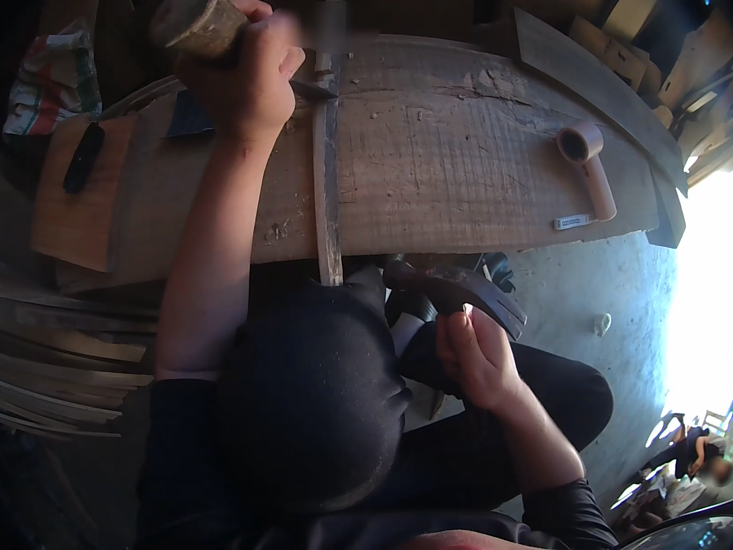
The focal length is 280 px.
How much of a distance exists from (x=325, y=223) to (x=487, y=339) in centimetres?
20.4

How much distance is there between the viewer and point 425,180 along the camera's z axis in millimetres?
323

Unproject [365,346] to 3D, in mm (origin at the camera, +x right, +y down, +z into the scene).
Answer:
(-1, 46, 180)

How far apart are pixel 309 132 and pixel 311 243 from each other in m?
0.135

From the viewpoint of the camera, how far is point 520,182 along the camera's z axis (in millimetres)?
333

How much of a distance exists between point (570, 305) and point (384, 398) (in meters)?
0.818

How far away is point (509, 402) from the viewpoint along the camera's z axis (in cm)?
23.1

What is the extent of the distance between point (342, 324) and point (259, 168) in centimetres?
12.8

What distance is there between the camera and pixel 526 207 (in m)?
0.336

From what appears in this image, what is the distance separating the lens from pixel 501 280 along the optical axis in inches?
26.02

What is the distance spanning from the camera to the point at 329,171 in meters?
0.300

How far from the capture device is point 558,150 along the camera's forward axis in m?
0.334

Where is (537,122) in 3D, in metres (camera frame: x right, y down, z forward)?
(0.259, -0.237, 0.330)

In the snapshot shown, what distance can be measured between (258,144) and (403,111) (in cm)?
22.2

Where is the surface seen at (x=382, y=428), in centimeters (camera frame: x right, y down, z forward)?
(0.9, 9.2, 15.2)

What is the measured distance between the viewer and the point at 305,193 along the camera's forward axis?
1.021 feet

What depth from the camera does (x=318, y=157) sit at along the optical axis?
296 millimetres
